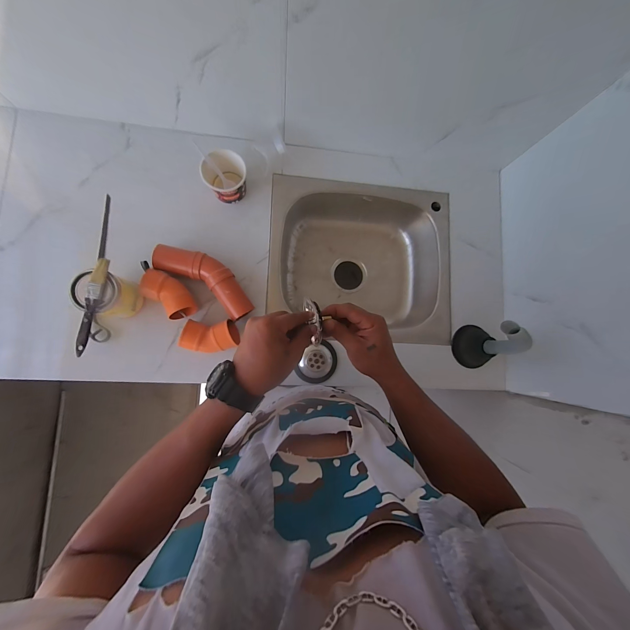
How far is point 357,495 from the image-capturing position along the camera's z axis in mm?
250

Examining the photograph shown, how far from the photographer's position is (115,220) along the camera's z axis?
0.639 meters

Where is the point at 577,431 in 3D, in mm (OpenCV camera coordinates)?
(531, 235, 554)

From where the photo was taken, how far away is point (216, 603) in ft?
0.490

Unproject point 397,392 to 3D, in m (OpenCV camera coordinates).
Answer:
(0.121, 0.113, 0.399)

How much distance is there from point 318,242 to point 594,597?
2.568 ft

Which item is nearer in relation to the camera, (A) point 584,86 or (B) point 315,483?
(B) point 315,483

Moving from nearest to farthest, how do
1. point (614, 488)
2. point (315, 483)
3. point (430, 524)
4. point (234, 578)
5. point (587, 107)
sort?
point (234, 578)
point (430, 524)
point (315, 483)
point (614, 488)
point (587, 107)

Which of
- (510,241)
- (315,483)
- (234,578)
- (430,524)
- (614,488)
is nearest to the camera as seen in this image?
(234,578)

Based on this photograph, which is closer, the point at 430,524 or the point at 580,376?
the point at 430,524

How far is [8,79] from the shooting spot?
0.598 meters

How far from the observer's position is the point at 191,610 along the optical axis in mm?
146

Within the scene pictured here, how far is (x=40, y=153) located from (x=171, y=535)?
0.894m

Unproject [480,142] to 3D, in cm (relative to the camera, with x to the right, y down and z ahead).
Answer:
(50.1, -52.3, 82.9)

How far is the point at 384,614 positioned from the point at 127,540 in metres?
0.269

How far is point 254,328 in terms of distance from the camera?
0.330m

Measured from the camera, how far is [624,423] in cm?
48.0

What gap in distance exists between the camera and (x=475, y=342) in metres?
0.684

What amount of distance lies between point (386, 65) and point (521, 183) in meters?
0.446

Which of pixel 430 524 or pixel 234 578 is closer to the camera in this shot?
pixel 234 578

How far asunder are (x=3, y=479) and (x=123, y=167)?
1.040 metres

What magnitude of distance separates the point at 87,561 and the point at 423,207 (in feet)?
2.868

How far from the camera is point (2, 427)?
82.0 cm
